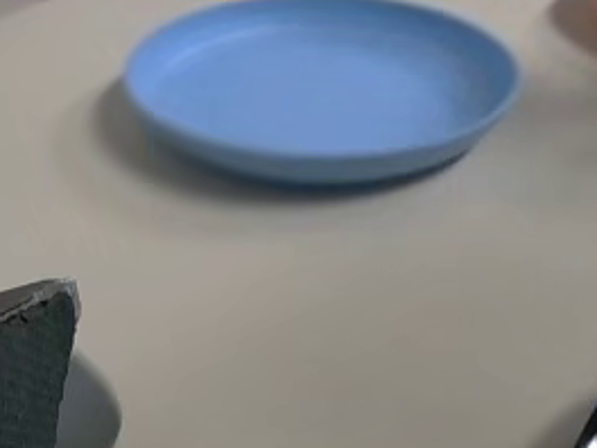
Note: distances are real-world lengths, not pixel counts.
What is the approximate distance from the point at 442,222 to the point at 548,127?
10.3 cm

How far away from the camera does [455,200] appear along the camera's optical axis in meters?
0.364

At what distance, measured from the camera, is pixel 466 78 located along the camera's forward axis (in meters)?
0.444

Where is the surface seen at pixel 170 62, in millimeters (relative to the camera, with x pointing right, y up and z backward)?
(-65, 83, -457)

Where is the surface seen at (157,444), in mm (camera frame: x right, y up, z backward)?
(-41, -64, -257)

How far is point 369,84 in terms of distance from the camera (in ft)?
1.473

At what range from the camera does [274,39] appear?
49.4cm

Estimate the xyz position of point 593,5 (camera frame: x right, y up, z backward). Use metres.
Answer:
(0.183, 0.136, -0.549)

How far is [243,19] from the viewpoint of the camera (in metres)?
0.495

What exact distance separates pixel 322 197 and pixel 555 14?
0.841ft

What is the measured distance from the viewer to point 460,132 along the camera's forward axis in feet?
1.217

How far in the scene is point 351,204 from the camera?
1.187 feet

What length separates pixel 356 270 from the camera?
325 mm

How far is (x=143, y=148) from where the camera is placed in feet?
1.336
